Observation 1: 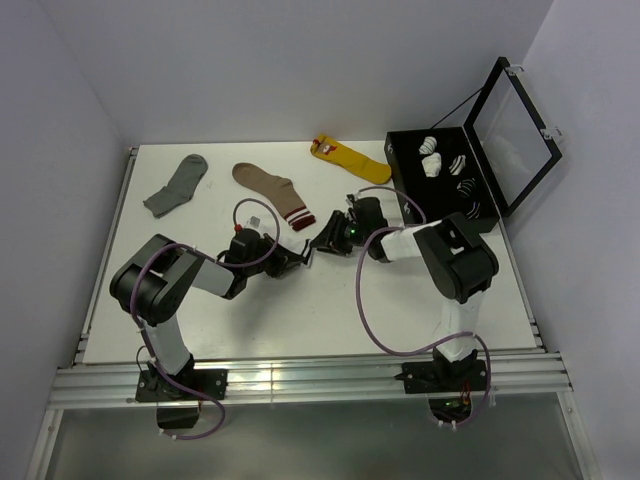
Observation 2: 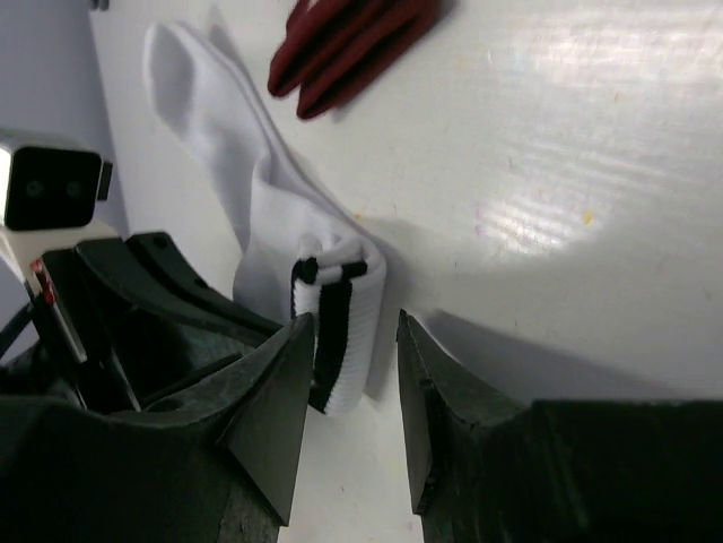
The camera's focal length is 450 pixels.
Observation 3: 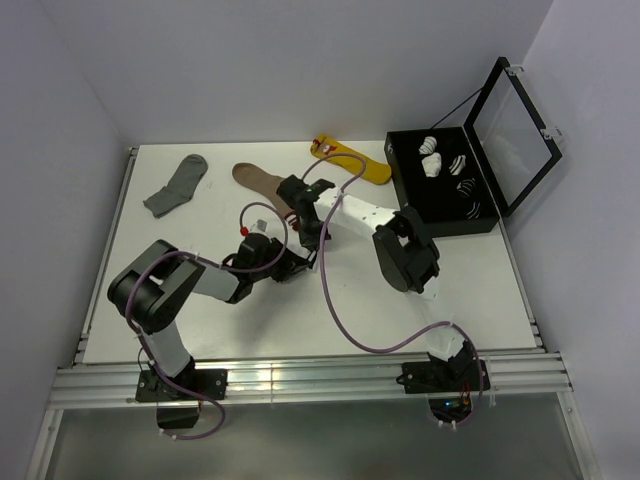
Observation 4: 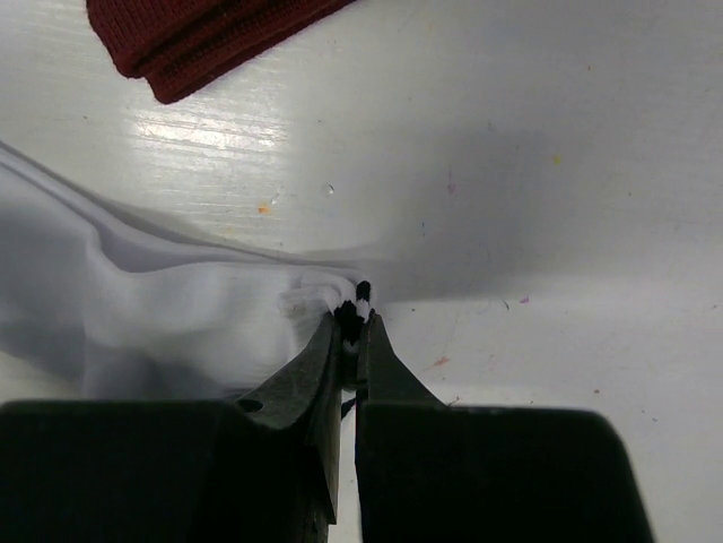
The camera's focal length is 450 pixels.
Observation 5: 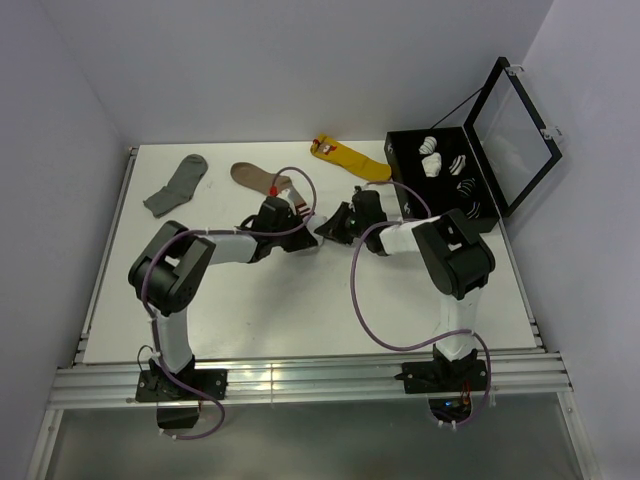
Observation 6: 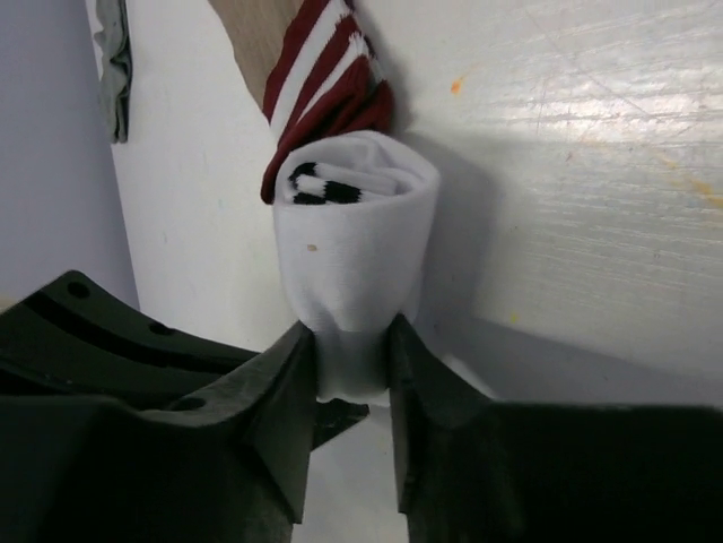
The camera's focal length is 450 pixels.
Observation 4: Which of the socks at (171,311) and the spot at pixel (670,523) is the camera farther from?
the spot at pixel (670,523)

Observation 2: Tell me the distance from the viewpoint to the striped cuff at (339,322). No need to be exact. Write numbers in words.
fifteen centimetres

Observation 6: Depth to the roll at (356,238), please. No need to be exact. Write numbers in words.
eleven centimetres

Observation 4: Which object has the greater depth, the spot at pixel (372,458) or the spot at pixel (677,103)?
the spot at pixel (677,103)

